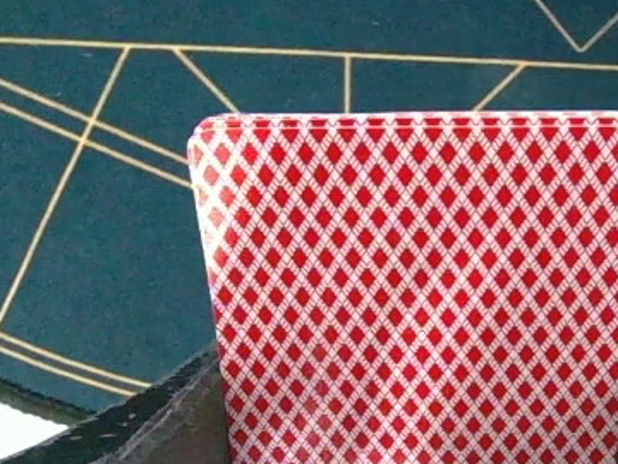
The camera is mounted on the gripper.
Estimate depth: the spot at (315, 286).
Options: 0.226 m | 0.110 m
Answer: 0.110 m
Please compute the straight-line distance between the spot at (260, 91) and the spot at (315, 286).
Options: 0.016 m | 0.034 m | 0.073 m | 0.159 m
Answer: 0.159 m
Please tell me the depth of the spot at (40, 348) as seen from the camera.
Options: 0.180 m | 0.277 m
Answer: 0.277 m
